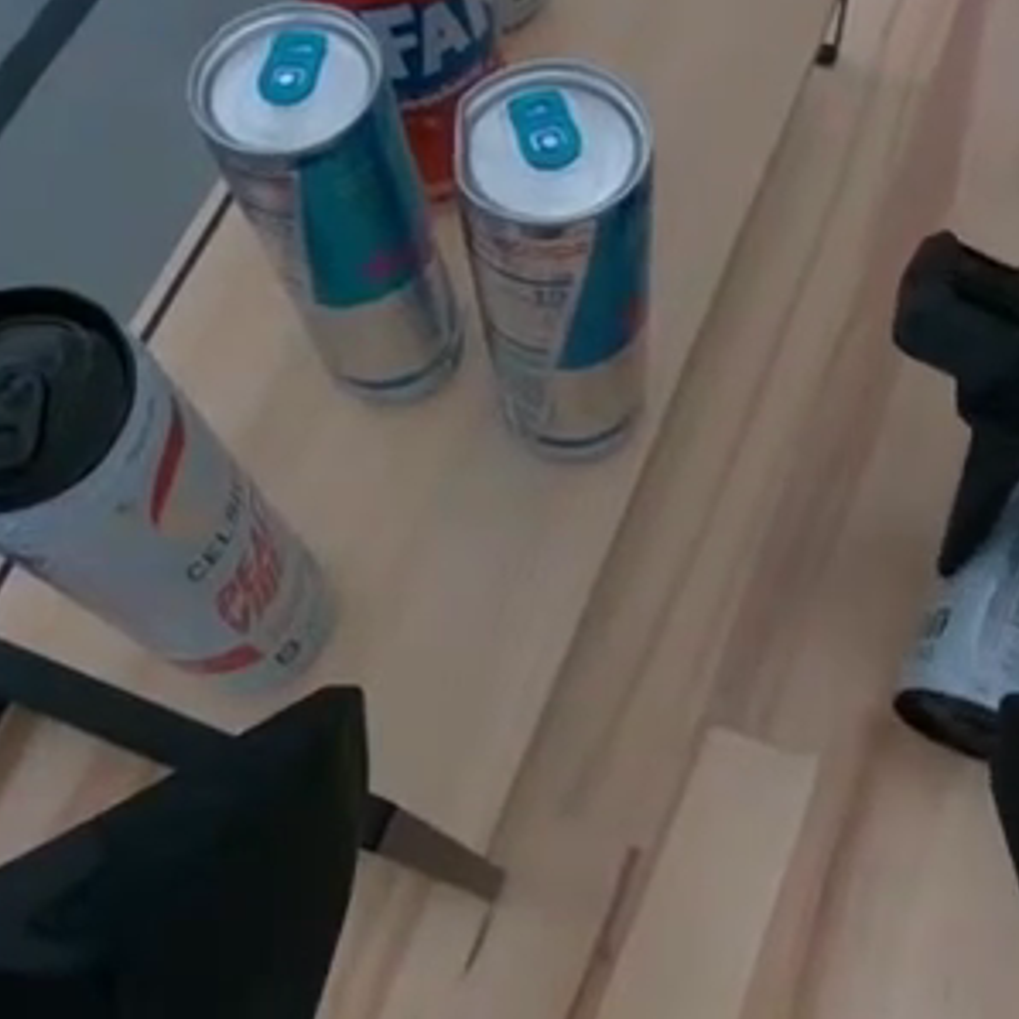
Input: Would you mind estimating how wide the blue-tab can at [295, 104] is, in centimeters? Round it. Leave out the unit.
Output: 5
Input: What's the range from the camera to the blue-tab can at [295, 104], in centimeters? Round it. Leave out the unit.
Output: 29
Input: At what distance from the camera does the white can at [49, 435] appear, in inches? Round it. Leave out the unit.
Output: 9
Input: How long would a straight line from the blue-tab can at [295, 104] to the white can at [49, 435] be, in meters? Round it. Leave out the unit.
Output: 0.11
